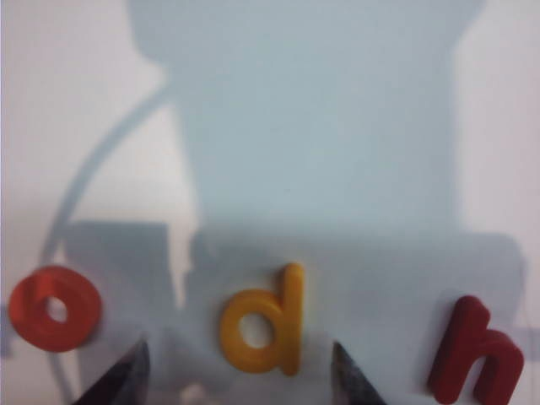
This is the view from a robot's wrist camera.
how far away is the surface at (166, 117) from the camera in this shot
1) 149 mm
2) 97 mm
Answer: 2) 97 mm
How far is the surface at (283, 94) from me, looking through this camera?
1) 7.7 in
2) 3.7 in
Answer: 2) 3.7 in
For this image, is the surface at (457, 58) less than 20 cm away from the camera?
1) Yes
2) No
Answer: 1) Yes
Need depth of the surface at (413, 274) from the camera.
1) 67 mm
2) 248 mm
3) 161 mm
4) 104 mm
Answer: 4) 104 mm
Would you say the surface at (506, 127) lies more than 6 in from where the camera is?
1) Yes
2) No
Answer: 2) No
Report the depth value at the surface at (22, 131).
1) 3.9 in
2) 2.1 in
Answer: 1) 3.9 in
